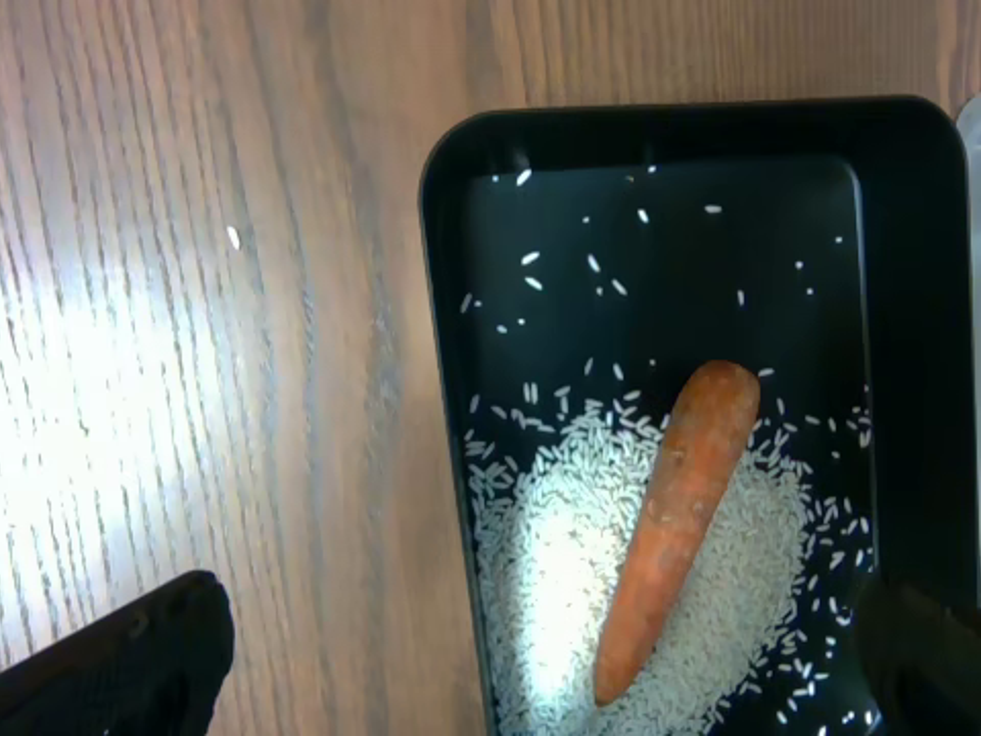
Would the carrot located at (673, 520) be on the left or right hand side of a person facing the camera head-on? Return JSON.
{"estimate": "left"}

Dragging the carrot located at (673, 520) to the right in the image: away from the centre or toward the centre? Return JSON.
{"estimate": "away from the centre"}

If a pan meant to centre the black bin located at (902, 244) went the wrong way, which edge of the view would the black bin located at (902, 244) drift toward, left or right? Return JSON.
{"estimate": "right"}

